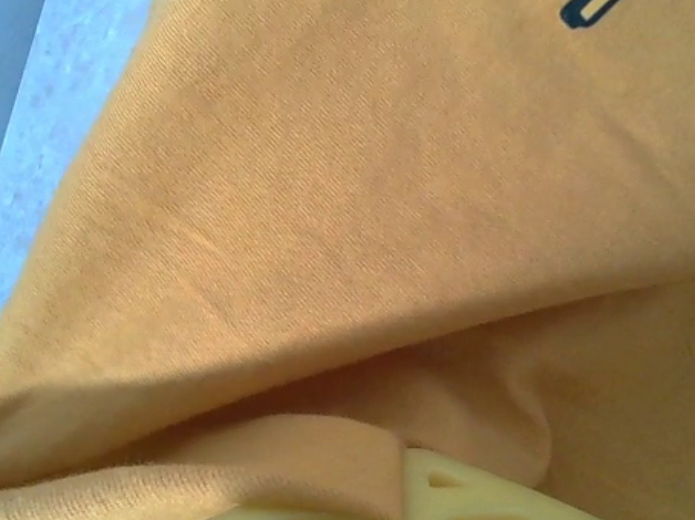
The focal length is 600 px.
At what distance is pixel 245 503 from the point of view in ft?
0.242

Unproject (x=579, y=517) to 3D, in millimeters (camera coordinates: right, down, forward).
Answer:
(27, 30, 67)

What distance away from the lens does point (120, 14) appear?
1.474ft

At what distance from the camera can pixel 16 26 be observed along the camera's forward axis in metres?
0.635

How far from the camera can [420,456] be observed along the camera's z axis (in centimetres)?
8.6

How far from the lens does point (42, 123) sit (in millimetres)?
509

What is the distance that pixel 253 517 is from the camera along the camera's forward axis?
0.232 ft

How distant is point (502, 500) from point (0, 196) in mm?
572

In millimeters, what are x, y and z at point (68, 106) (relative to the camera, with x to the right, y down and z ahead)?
(-215, -119, 477)

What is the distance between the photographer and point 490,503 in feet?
0.234

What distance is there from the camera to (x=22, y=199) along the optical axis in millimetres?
501

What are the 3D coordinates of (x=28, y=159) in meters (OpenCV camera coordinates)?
(-0.262, -0.083, 0.512)

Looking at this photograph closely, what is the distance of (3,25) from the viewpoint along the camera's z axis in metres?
0.627
